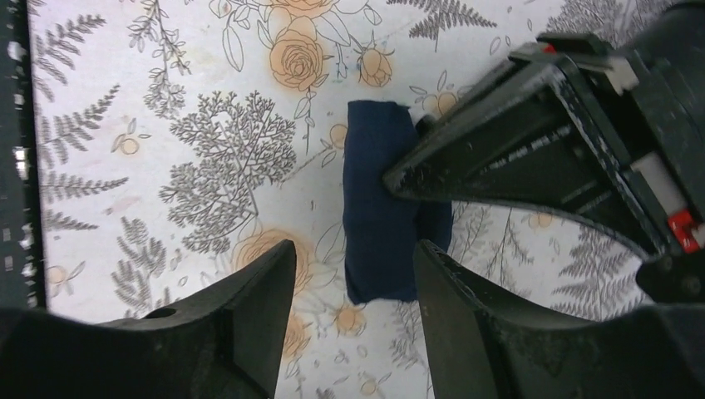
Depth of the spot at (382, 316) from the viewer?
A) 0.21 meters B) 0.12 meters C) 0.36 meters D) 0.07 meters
A

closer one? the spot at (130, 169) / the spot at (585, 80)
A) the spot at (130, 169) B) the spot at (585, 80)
B

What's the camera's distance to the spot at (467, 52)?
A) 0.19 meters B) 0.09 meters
A

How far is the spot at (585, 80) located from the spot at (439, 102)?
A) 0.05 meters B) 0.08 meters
B

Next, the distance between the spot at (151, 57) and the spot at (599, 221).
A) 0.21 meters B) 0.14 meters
A

